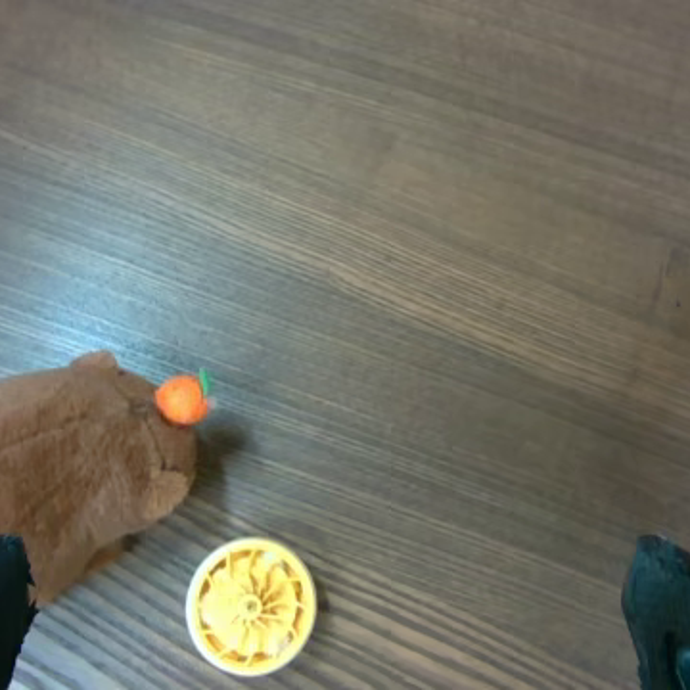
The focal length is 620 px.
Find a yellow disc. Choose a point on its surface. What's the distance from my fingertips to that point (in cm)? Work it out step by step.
Where the fingertips would meet: at (324, 566), depth ≈ 9.5 cm
Yellow disc: at (250, 604), depth ≈ 24.4 cm
Ahead = object depth - fingertip depth = 24.4 - 9.5 = 14.9 cm
Right of the fingertips ≈ -3.1 cm
Down from the fingertips ≈ 6.8 cm
Straight-line distance = √(ahead² + right² + down²) = √(14.9² + (-3.1)² + 6.8²) = 16.7 cm
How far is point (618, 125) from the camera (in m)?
0.362
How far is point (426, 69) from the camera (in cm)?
36.6
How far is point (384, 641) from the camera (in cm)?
26.5
